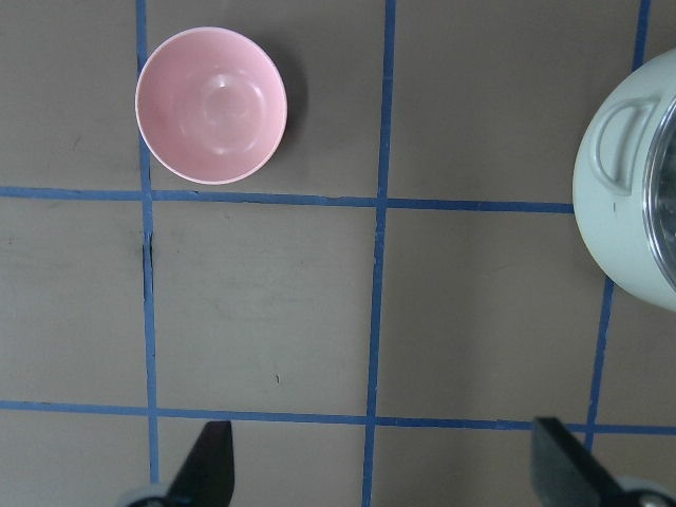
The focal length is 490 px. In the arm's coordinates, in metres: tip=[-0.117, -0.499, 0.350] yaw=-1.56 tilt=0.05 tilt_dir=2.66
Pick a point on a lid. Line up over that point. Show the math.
Lid: pixel (660, 171)
Where the gripper would land: (361, 259)
Error right in the picture: about 0.222 m
Error up in the picture: about 0.087 m
Picture right, in the arm's axes = (cos(yaw), sin(yaw)) = (cos(-1.56), sin(-1.56)) = (0.011, -1.000)
Picture up, in the arm's axes = (-sin(yaw), cos(yaw)) = (1.000, 0.011)
Move = error right * picture right + error up * picture up = 0.222 * (0.011, -1.000) + 0.087 * (1.000, 0.011) = (0.089, -0.221) m
Goal = tip + move = (-0.117, -0.499) + (0.089, -0.221) = (-0.028, -0.720) m
Distance to move = sqrt(0.089^2 + (-0.221)^2) = 0.238 m
Lined up already (within 0.02 m)? 0.238 >= 0.02, so no
